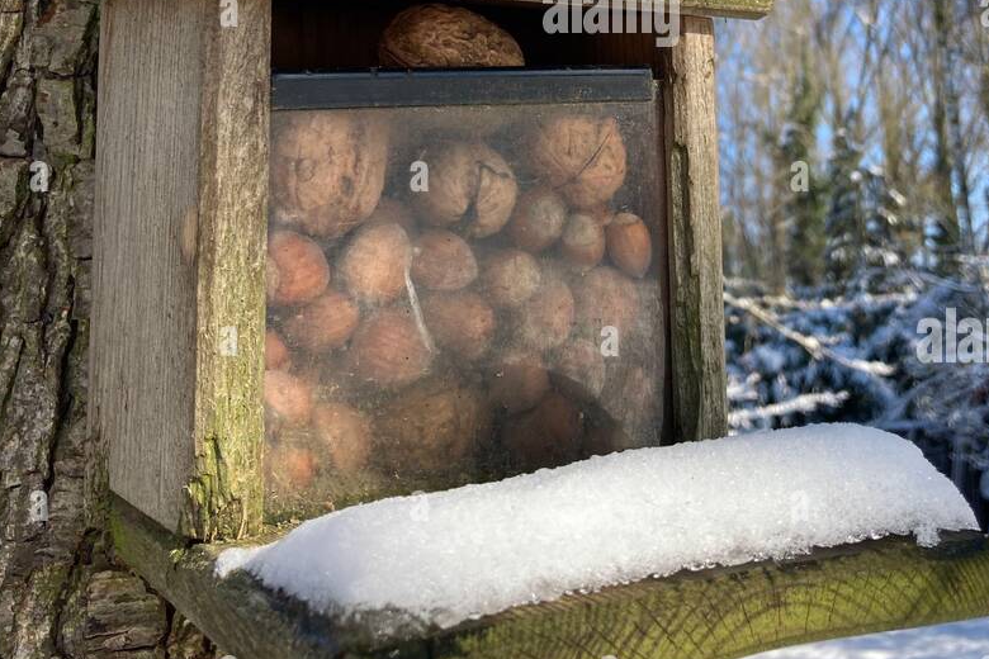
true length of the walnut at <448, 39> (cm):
4.0
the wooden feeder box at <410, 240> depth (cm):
52.8
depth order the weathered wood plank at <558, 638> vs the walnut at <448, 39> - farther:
walnut
